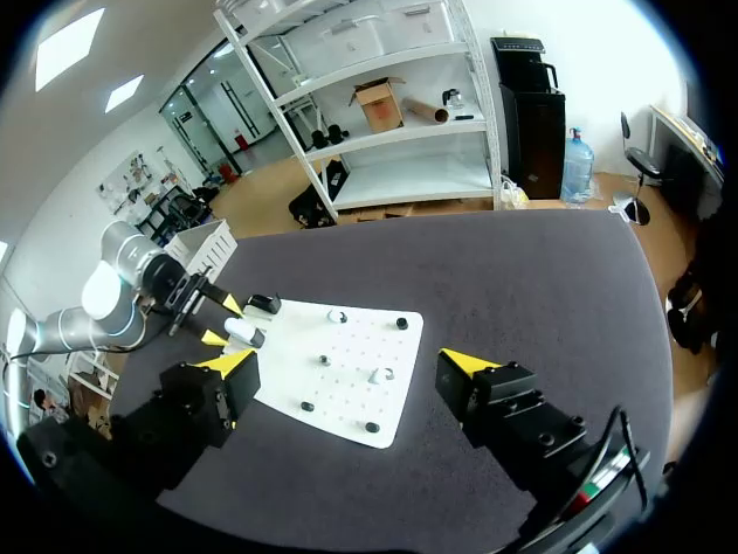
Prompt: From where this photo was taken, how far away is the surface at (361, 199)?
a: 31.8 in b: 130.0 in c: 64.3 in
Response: c

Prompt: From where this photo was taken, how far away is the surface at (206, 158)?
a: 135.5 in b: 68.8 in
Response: a

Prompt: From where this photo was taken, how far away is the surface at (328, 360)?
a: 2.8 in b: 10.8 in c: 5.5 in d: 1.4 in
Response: b

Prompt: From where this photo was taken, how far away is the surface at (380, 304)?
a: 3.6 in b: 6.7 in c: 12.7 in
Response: c

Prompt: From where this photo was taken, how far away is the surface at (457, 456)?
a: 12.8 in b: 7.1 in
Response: b

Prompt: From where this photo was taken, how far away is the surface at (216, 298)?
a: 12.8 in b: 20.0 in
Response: a

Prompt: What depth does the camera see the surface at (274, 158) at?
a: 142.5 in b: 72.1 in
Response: a

